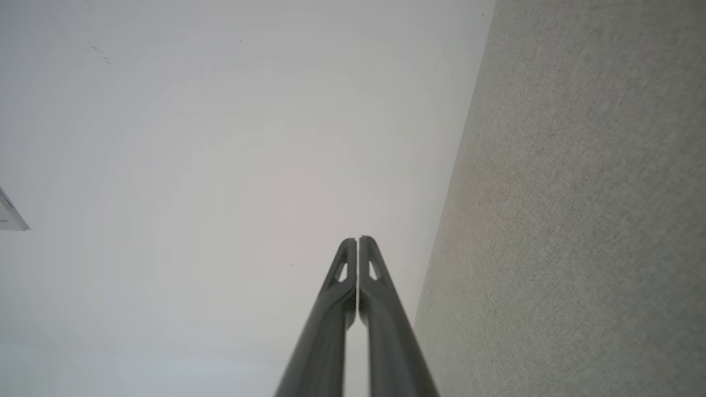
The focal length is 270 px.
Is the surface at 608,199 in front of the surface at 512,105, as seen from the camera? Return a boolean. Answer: True
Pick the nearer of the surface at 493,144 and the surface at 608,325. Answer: The surface at 608,325
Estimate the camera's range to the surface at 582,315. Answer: Roughly 160 millimetres
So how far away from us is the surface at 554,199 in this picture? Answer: Roughly 186 millimetres
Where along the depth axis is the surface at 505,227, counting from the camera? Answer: Roughly 245 millimetres
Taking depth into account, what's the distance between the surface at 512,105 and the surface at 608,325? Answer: Roughly 185 millimetres
